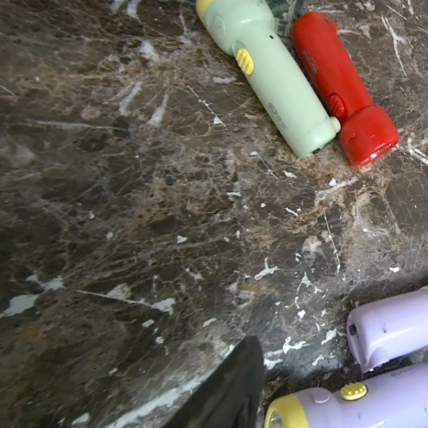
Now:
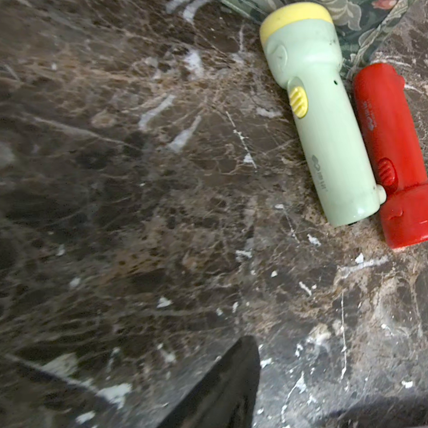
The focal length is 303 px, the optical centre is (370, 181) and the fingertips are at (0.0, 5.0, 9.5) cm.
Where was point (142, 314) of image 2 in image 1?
[167, 250]
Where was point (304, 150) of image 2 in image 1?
[261, 103]
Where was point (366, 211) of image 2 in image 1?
[324, 139]
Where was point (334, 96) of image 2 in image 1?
[273, 48]
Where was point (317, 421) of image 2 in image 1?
[325, 304]
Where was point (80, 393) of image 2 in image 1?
[139, 308]
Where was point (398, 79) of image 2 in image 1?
[330, 24]
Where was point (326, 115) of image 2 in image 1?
[270, 66]
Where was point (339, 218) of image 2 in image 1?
[302, 149]
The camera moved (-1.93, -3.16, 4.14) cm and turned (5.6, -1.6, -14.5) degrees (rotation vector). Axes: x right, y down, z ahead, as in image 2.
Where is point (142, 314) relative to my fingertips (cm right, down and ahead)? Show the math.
Match in image 1: (167, 250)
Lens distortion: small
Without the rotation = (167, 250) rotated by (-5.6, 1.6, 14.5) degrees = (161, 227)
Shift in y = 227 - 314 = -87 px
Pixels from centre = 227 - 181 = 46 px
Depth = (focal length · move down - pixels from centre · move ahead) / shift = (303 · (-3.16) - 46 · 4.14) / (-87) = (-957.48 - 190.44) / (-87) = -1147.92 / (-87) = 13.2 cm
Right of the camera ≈ -10.0 cm
Down from the camera ≈ 5.5 cm
From the fingertips = (right, down, depth) - fingertips = (-10.0, 5.5, 13.2) - (0.0, 5.0, 9.5) = (-10.0, 0.5, 3.7) cm
Between the fingers? no
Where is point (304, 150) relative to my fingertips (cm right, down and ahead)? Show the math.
Match in image 1: (261, 103)
Lens distortion: small, but non-square pixels can throw off triangulation
Depth by eye ≈ 18.3 cm
Right of the camera ≈ -4.0 cm
Down from the camera ≈ -1.7 cm
From the fingertips = (right, down, depth) - fingertips = (-4.0, -1.7, 18.3) - (0.0, 5.0, 9.5) = (-4.0, -6.7, 8.8) cm
Between the fingers? no
